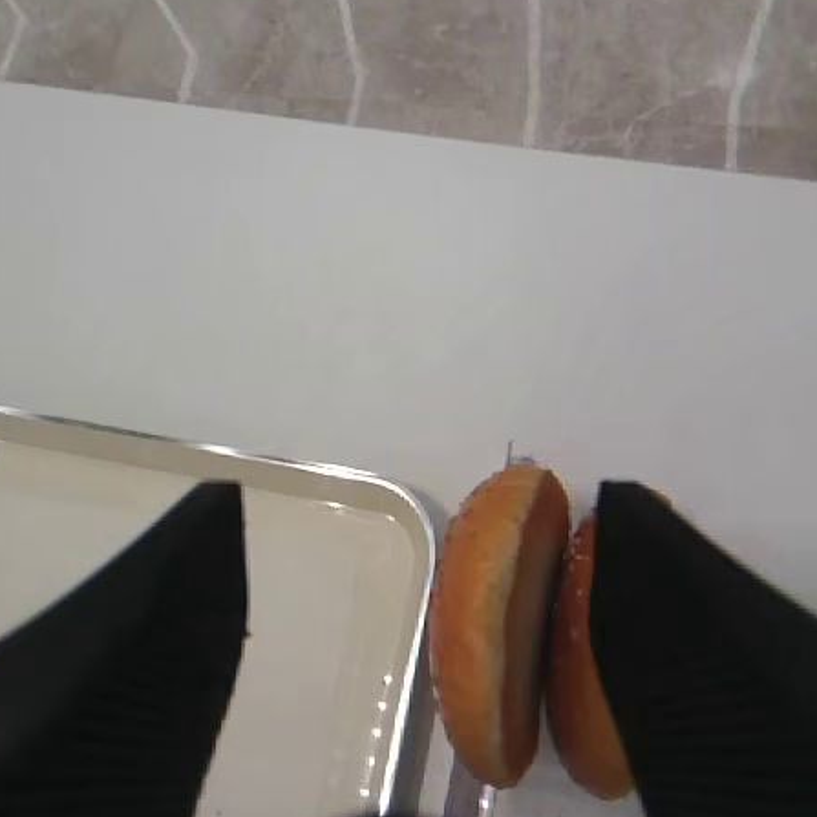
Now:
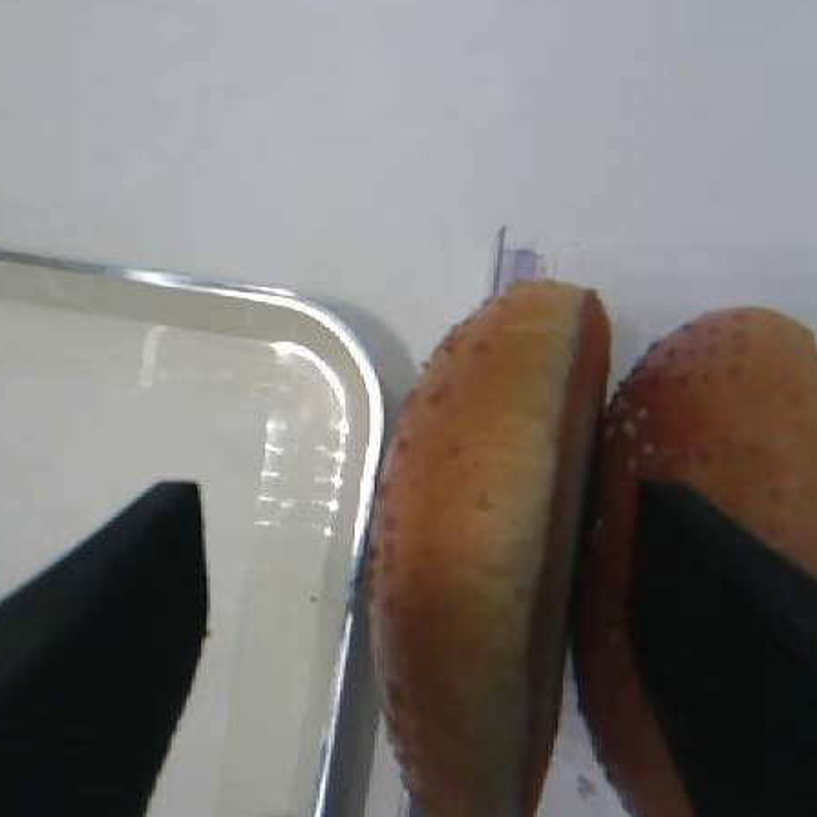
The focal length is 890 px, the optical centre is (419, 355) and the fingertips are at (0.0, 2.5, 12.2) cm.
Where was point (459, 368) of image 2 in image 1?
[478, 500]
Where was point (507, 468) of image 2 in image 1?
[498, 542]
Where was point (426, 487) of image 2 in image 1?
[458, 553]
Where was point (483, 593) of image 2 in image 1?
[483, 596]
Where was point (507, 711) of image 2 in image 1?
[494, 657]
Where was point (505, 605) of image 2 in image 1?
[493, 602]
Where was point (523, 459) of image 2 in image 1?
[506, 539]
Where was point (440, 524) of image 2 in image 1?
[464, 568]
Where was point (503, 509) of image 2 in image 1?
[495, 560]
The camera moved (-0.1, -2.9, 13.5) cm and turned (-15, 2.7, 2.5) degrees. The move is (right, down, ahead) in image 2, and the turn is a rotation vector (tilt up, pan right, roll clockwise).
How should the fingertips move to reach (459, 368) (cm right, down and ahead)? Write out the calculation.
Same point in image 1: (478, 500)
Lens distortion: small
Without the rotation = (478, 500) rotated by (15, -2.7, -2.5) degrees = (437, 264)
Parallax in y = 264 − 368 = -104 px
Pixels from centre = 264 − 355 = -91 px
Depth = (focal length × move down − pixels from centre × move ahead) / parallax = (890 × (-2.9) − (-91) × 13.5) / (-104) = (-2581 − (-1228.5)) / (-104) = -1352.5 / (-104) = 13.0 cm
Right of the camera = (x − centre x) × depth / focal length = (459 − 419) × 13.0 / 890 = 0.6 cm
Down from the camera = (y − centre y) × depth / focal length = (368 − 355) × 13.0 / 890 = 0.2 cm
From the fingertips = (right, down, depth) − fingertips = (0.6, 0.2, 13.0) − (0.0, 2.5, 12.2) = (0.6, -2.3, 0.8) cm
Between the fingers? no
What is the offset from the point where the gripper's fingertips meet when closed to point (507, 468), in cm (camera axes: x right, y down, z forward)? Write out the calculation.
Same point in image 1: (498, 542)
Lens distortion: small
Without the rotation = (498, 542) rotated by (15, -2.7, -2.5) degrees = (457, 303)
Parallax in y = 303 − 468 = -165 px
Pixels from centre = 303 − 355 = -52 px
Depth = (focal length × move down − pixels from centre × move ahead) / parallax = (890 × (-2.9) − (-52) × 13.5) / (-165) = (-2581 − (-702)) / (-165) = -1879 / (-165) = 11.4 cm
Right of the camera = (x − centre x) × depth / focal length = (507 − 419) × 11.4 / 890 = 1.1 cm
Down from the camera = (y − centre y) × depth / focal length = (468 − 355) × 11.4 / 890 = 1.4 cm
From the fingertips = (right, down, depth) − fingertips = (1.1, 1.4, 11.4) − (0.0, 2.5, 12.2) = (1.1, -1.1, -0.8) cm
Between the fingers? maybe
